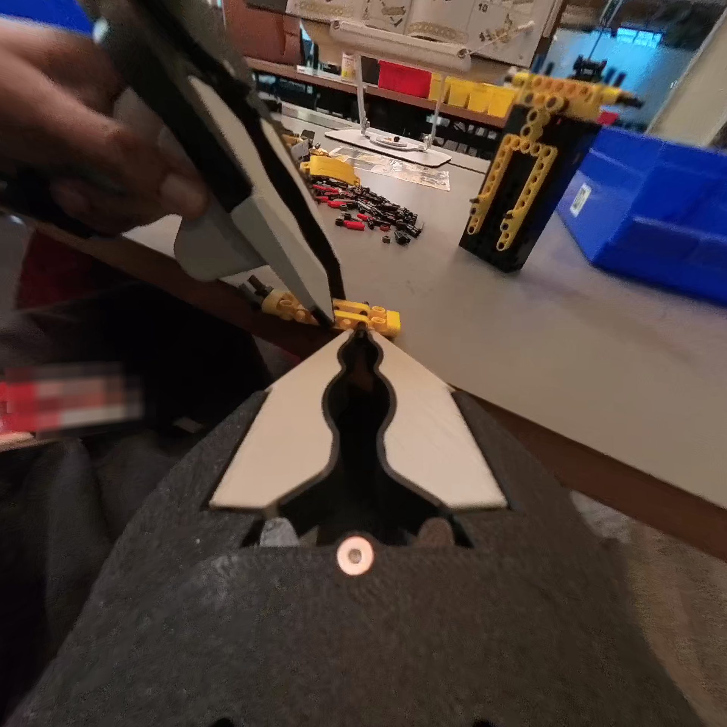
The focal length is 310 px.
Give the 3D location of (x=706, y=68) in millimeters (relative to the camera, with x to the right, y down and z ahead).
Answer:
(5289, -4553, 4705)

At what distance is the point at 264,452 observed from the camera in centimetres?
7.6

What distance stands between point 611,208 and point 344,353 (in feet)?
1.118

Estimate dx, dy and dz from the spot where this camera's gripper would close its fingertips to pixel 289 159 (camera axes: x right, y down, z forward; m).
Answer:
(-0.041, -0.098, 0.015)

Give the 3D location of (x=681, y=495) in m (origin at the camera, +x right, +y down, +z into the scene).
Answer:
(0.138, 0.057, 0.132)

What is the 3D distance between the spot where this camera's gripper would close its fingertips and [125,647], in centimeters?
12.7

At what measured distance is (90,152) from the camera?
0.383 ft

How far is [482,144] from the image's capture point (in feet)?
5.276

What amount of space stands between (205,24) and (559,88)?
0.677 feet

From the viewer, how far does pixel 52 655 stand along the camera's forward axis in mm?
135

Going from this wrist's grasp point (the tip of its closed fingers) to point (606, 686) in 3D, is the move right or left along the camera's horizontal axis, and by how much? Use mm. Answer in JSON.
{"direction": "right", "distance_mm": 31}

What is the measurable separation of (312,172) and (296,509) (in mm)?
370

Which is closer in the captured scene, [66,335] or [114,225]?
[114,225]

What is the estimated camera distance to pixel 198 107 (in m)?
0.101

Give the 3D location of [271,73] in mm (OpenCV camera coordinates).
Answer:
(-574, -1813, 1906)

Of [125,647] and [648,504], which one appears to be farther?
[648,504]

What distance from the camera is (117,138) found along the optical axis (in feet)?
0.377

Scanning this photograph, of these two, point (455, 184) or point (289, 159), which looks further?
point (455, 184)

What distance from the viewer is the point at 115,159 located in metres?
0.117

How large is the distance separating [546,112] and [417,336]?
17.4 cm

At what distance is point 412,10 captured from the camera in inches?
16.84

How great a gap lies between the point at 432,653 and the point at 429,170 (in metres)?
0.594

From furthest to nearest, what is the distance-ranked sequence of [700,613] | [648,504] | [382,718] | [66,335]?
[700,613], [66,335], [648,504], [382,718]

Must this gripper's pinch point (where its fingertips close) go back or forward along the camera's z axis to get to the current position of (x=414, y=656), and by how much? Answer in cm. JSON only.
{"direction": "back", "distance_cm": 11.1}

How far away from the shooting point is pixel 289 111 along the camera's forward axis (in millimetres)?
716

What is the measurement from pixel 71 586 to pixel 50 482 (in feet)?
0.203

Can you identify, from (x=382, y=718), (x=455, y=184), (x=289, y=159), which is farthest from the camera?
(x=455, y=184)
